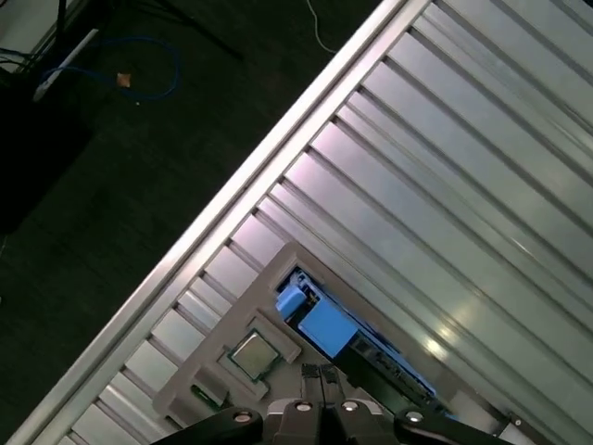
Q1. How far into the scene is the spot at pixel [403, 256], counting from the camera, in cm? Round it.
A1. 35 centimeters

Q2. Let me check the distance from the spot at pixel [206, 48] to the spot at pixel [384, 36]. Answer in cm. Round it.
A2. 99 centimeters

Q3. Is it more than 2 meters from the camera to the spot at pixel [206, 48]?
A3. Nope

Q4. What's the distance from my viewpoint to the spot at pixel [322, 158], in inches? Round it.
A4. 14 inches

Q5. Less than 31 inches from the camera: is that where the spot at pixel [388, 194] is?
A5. Yep

